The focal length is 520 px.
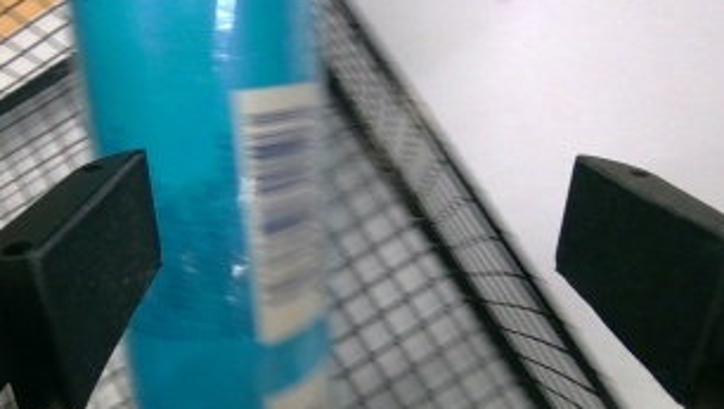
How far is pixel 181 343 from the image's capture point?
4.76 inches

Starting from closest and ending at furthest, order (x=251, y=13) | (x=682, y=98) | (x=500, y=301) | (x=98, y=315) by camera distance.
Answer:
(x=98, y=315) → (x=251, y=13) → (x=500, y=301) → (x=682, y=98)

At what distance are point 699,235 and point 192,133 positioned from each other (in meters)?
0.091

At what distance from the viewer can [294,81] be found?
4.57 inches

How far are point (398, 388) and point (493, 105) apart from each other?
0.432 ft

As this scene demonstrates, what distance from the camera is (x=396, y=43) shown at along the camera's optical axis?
241 millimetres

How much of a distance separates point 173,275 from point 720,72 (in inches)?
9.75

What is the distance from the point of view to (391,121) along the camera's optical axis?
23.0 centimetres

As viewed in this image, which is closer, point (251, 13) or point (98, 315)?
point (98, 315)

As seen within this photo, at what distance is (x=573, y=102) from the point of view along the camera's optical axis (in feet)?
0.776

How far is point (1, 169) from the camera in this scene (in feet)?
0.773

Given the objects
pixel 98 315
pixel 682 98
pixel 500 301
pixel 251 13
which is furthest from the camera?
pixel 682 98

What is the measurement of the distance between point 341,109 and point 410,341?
0.107 meters

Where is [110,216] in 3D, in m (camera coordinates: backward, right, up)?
(-0.079, -0.040, -0.002)

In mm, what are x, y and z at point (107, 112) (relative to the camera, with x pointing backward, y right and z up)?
(-108, -56, 20)

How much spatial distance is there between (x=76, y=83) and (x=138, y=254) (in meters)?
0.192

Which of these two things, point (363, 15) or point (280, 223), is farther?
point (363, 15)

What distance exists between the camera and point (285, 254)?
12.3 cm

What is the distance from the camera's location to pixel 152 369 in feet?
0.409

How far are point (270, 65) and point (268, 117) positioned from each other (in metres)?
0.011

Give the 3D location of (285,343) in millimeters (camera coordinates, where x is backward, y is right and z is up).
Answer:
(-128, -19, -35)

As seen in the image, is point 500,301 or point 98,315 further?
point 500,301

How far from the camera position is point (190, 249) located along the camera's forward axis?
0.114m
